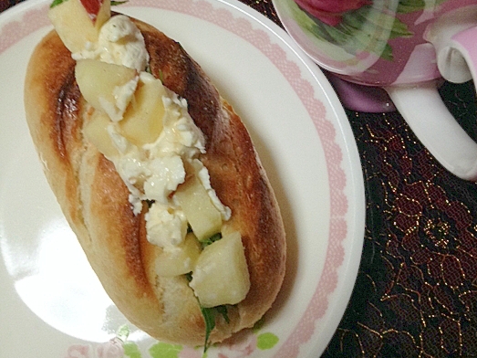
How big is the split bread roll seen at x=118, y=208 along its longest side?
0.109 m

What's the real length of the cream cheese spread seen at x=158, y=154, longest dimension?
0.070 m

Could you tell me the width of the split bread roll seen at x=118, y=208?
0.069 m

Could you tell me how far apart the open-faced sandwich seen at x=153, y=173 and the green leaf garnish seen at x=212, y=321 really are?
0.048 m

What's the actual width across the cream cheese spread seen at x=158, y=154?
0.027 m

